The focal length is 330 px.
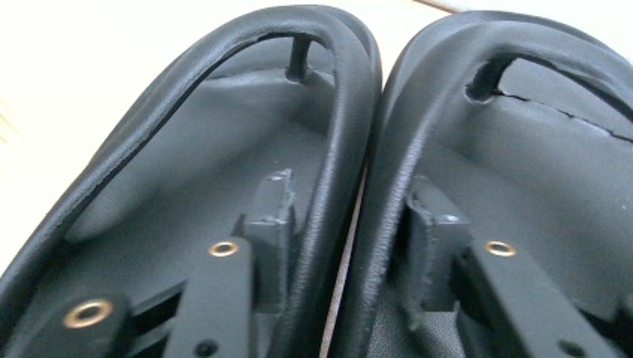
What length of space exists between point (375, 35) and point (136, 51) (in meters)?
0.160

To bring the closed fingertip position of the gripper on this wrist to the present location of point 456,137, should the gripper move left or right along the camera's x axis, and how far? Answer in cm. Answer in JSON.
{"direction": "right", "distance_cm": 6.2}

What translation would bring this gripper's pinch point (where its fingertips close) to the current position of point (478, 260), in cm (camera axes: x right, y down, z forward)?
(2.4, 1.0, -4.6)

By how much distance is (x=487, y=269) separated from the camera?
63mm

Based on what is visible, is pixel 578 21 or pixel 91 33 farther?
pixel 91 33

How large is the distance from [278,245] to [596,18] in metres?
0.236

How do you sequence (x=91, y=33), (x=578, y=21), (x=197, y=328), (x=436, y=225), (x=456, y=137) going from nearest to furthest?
1. (x=197, y=328)
2. (x=436, y=225)
3. (x=456, y=137)
4. (x=578, y=21)
5. (x=91, y=33)

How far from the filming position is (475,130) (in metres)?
0.164

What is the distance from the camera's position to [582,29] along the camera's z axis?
7.31 inches

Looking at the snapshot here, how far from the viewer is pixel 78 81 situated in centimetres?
20.7

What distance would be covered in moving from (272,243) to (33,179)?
165 millimetres

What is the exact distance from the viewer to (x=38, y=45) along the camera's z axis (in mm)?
233

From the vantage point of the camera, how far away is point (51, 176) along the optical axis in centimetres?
16.6

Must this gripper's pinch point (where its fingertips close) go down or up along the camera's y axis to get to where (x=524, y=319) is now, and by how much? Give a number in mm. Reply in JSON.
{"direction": "down", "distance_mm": 17}

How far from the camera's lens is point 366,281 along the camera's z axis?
0.262ft

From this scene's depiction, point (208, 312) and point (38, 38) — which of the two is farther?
point (38, 38)

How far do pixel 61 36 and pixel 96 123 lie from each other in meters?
0.108

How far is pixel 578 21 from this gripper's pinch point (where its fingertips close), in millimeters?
193

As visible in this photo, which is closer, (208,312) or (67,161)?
(208,312)

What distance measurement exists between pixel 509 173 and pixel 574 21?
0.381 ft

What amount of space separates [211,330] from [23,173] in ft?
0.605

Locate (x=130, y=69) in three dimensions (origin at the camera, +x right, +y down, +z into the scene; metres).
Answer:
(-0.120, -0.071, 0.209)

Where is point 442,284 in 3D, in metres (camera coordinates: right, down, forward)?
(0.030, 0.025, 0.077)

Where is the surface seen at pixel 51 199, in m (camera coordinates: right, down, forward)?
(-0.130, 0.010, 0.159)

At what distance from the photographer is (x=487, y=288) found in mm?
61

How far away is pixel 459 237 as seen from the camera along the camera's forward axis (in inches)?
2.90

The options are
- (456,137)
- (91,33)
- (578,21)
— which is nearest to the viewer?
(456,137)
